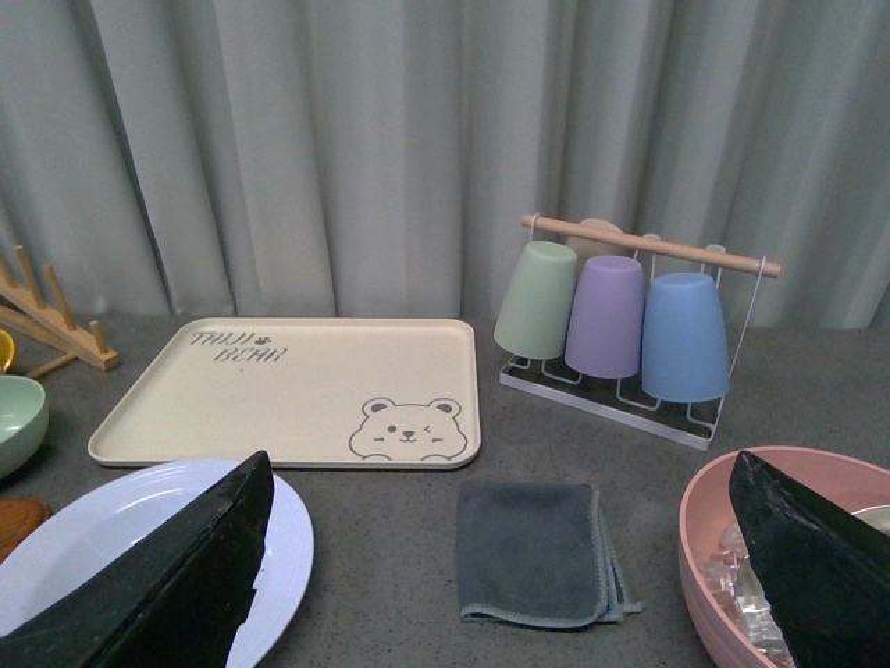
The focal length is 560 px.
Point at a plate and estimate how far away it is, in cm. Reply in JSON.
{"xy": [93, 529], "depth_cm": 42.2}
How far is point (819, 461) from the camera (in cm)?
39.9
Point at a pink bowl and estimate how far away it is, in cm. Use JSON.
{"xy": [854, 483], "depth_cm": 39.3}
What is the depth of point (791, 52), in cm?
63.9
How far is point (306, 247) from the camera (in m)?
0.726
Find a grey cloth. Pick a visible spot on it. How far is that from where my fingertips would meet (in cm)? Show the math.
Where the fingertips would meet: at (489, 465), depth ~ 10.0 cm
Grey cloth: at (538, 567), depth ~ 42.0 cm
Ahead = object depth - fingertip depth = 42.0 - 10.0 = 32.0 cm
Right of the fingertips ~ 6.3 cm
Down from the fingertips ~ 15.0 cm
Total distance = sqrt(ahead**2 + right**2 + down**2) = sqrt(32.0**2 + 6.3**2 + 15.0**2) = 35.9 cm
